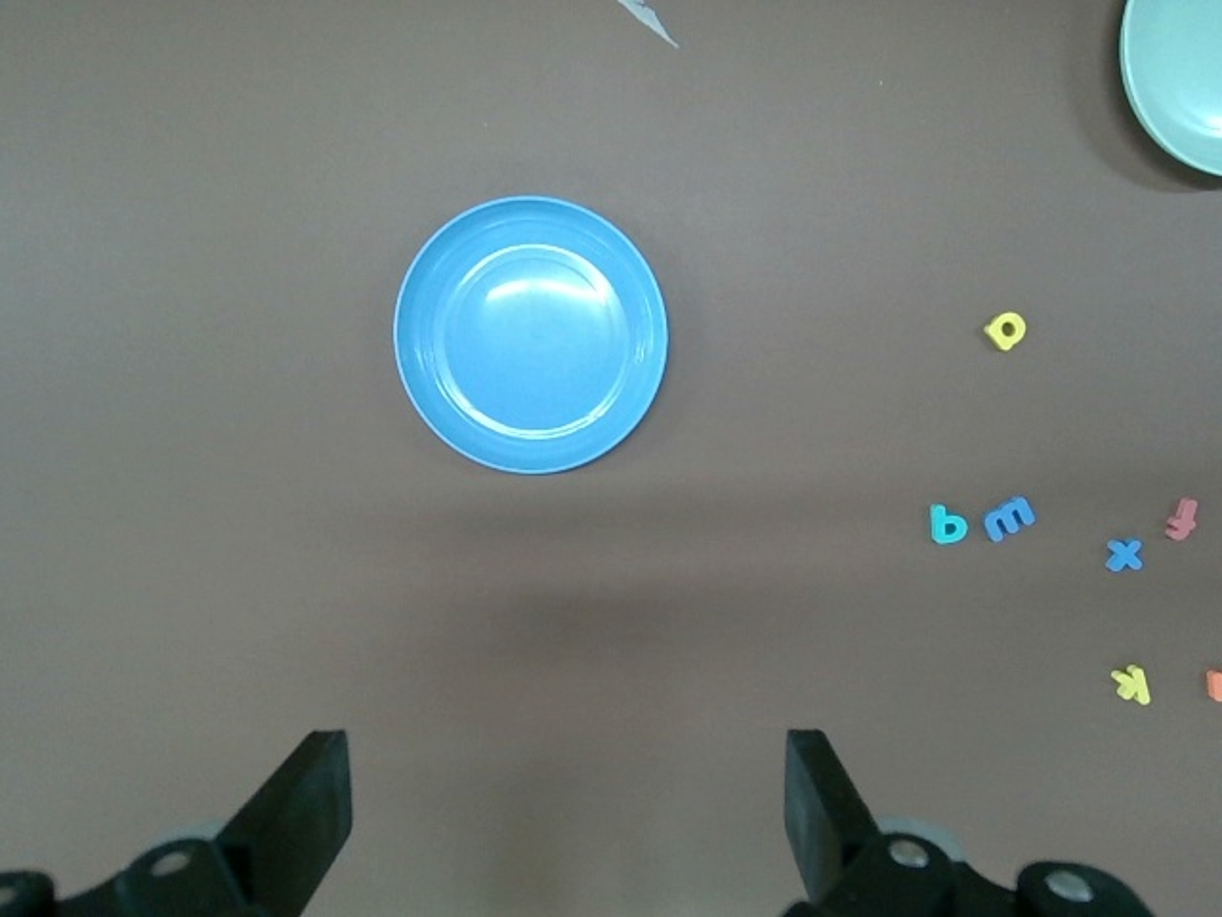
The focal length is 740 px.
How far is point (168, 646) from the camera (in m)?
0.597
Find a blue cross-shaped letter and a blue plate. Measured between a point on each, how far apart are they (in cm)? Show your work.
Blue cross-shaped letter: at (1127, 553), depth ≈ 58.3 cm
Blue plate: at (531, 314), depth ≈ 54.9 cm
Offset across the image ≈ 50.3 cm
Depth offset = 58.3 − 54.9 = 3.4 cm
Total distance = √(offset across the image² + depth offset²) = √(50.3² + 3.4²) = 50.4 cm
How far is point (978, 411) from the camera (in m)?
0.567
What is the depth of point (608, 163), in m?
0.537
